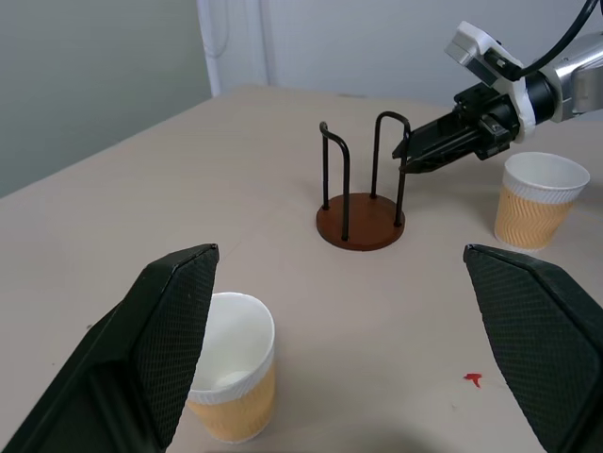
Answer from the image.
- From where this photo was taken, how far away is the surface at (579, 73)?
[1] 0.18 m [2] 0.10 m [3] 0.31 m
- [3]
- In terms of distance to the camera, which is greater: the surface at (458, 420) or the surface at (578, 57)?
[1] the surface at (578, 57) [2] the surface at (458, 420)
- [1]
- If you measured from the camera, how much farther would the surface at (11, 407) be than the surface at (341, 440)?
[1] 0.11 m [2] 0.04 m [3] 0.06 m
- [2]
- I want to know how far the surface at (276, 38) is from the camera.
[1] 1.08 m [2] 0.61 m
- [1]
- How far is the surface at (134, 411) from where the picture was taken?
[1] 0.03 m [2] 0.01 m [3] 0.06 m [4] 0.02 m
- [3]
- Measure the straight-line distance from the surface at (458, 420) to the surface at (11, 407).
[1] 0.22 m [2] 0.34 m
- [2]
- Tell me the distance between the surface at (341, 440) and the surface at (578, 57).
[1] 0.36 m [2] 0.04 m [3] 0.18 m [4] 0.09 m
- [1]
